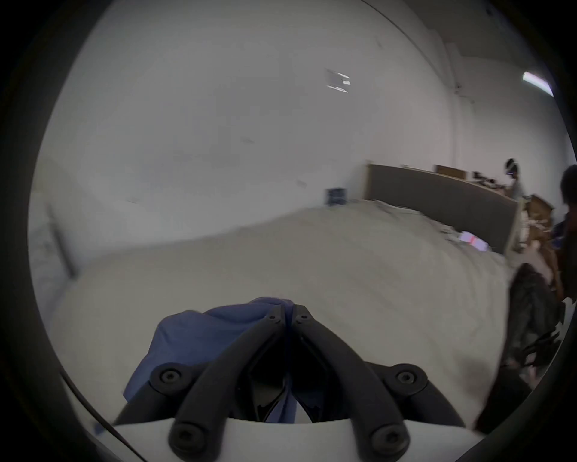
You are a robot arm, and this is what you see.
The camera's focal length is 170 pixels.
distance from camera to the spot at pixel 412,190, in metres?
=> 0.916 meters
distance from camera to the spot at pixel 376,189, in metres?
=> 1.194 meters
distance from camera to the spot at pixel 335,274, in metres?
=> 0.496 meters
distance from camera to the spot at pixel 362,118, in metres?
=> 1.117 meters
distance from camera to the spot at pixel 181,107, in metres?
=> 0.588 meters
distance from camera to the spot at pixel 231,246, in metres?
=> 0.696 meters
Taking 0.2 meters as the threshold, is the spot at pixel 413,256 beyond it from the camera?
=> yes
Based on this photo, what's the distance between the spot at pixel 362,118 and the spot at pixel 376,189, in metres?
=> 0.608 meters
